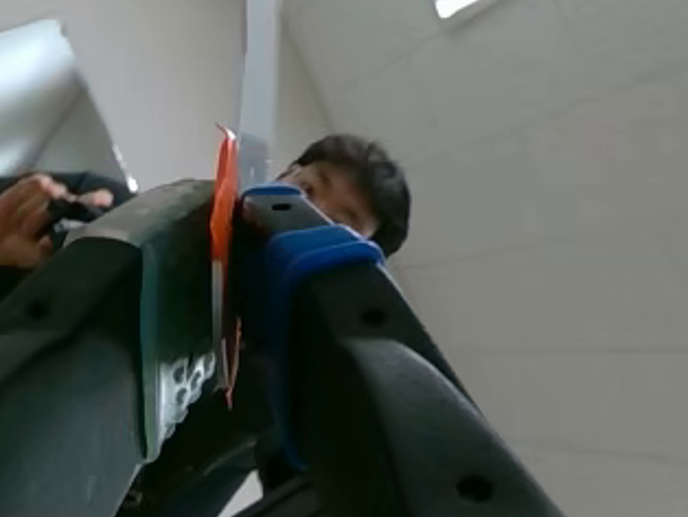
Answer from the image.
**Question:** Distance of the surface at (270, 498) from the lens in centimeters?
**Answer:** 78

**Question:** Distance of the surface at (415, 1) from the lens in centimeters?
**Answer:** 204

**Question:** Distance of the surface at (404, 73) from the lens in centimeters?
**Answer:** 220

**Question:** Distance of the surface at (29, 128) from the lens in centimeters?
**Answer:** 291

**Question:** Distance of the surface at (608, 452) from the lens in centimeters?
**Answer:** 219

